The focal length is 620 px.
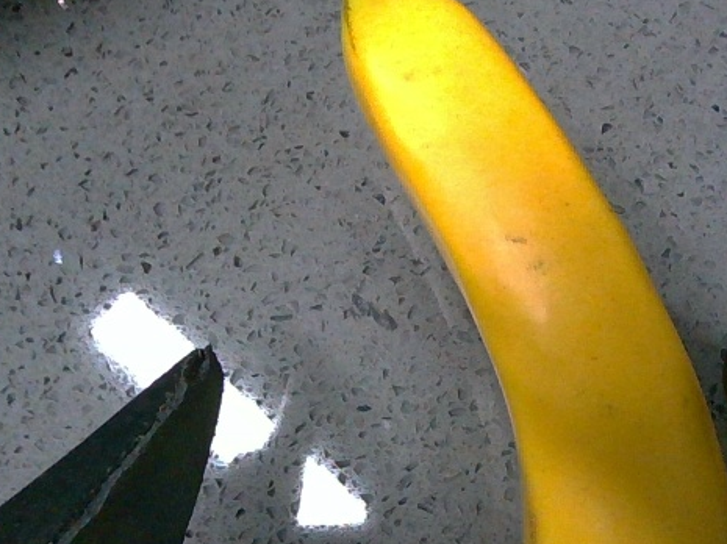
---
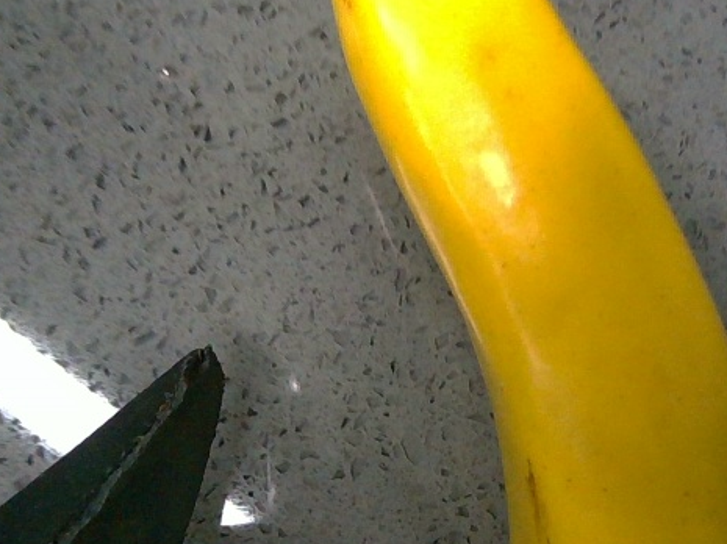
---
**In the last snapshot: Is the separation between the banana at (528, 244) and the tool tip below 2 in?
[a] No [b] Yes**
b

